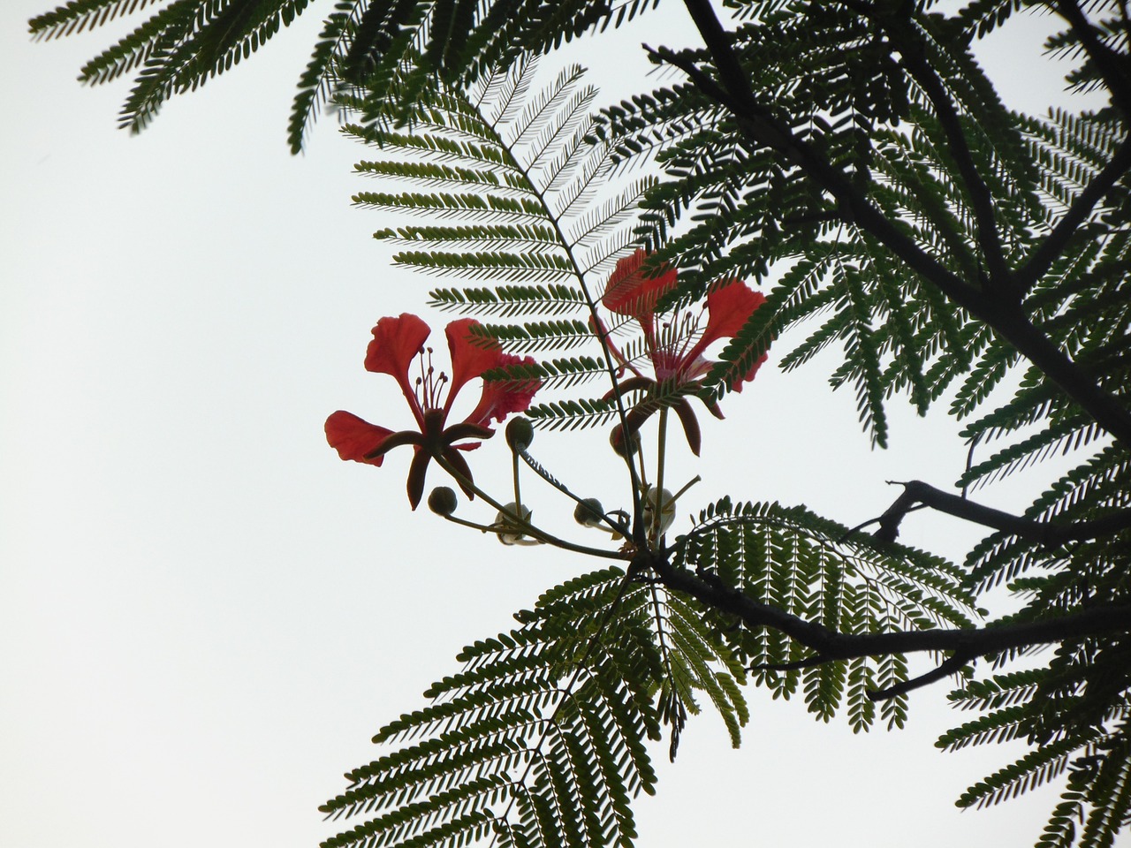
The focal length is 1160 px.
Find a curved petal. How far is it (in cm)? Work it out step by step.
Position in the image: (398, 352)
Edge pixels: (396, 318), (417, 423)
Size in the image = √((417 - 396)² + (423 - 318)²) = 107 px
True size ≈ 5.0 cm
Depth = focal length · true size / size in the image = 1160 · 5.0 / 107 = 54.2 cm
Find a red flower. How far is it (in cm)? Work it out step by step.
Position in the image: (430, 398)
Edge pixels: (339, 455), (529, 358)
Size in the image = √((529 - 339)² + (455 - 358)²) = 213 px
True size ≈ 9.7 cm
Depth = focal length · true size / size in the image = 1160 · 9.7 / 213 = 52.8 cm
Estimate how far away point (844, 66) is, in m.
0.406
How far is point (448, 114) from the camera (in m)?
0.517
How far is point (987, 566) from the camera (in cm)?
43.7
